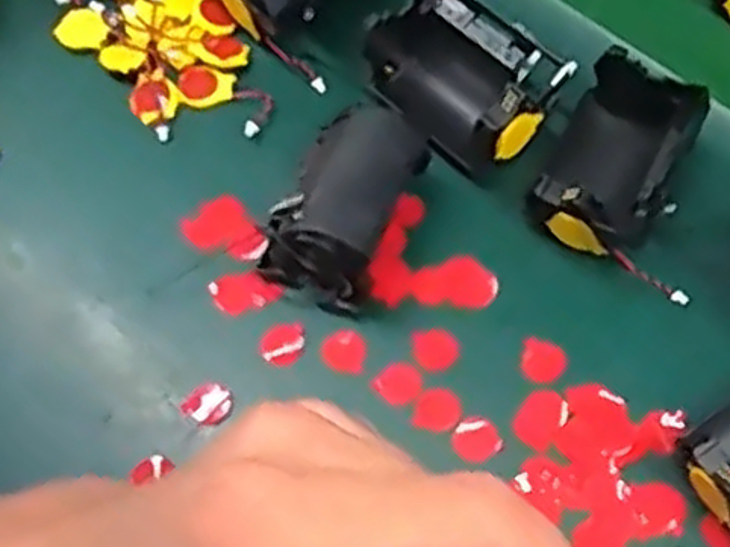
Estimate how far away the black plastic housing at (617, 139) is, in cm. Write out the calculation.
Opposite edges: (661, 75), (570, 249)
Actual span ~ 7.5 cm
Apparent span = sqrt((661 - 570)**2 + (249 - 75)**2) = 196 px
Focal length ~ 990 px
Depth = focal length * actual span / apparent span = 990 * 7.5 / 196 = 37.9 cm
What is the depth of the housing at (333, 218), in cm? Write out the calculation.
Opposite edges: (386, 104), (302, 289)
Actual span ~ 7.6 cm
Apparent span = sqrt((386 - 302)**2 + (289 - 104)**2) = 203 px
Depth = focal length * actual span / apparent span = 990 * 7.6 / 203 = 37.1 cm
